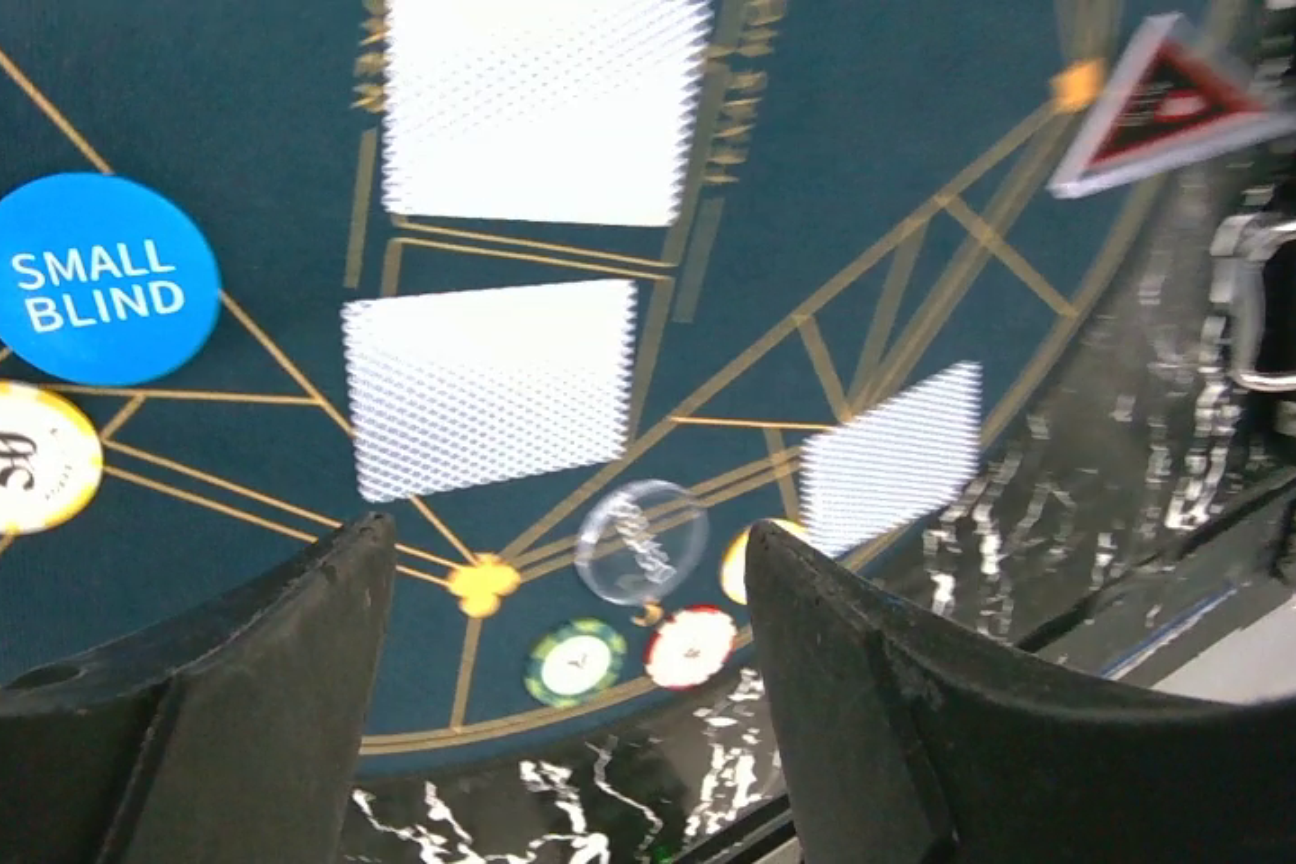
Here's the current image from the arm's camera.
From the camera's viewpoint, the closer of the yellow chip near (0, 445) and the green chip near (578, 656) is the yellow chip.
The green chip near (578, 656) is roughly 42 millimetres across.
